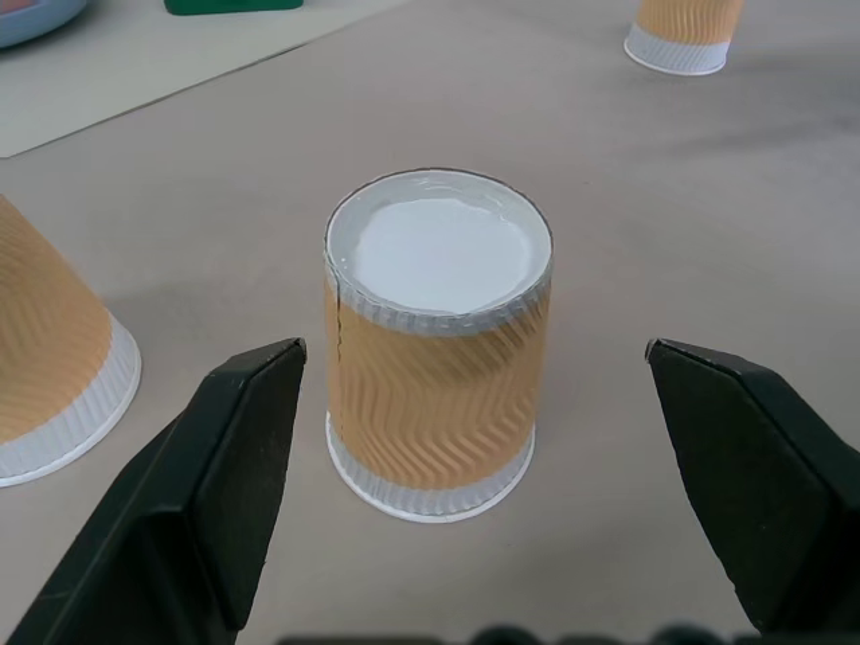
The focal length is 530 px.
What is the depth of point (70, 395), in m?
0.167
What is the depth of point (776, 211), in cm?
26.0
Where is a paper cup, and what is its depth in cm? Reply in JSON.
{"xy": [440, 254], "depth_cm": 11.7}
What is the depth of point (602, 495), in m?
0.161
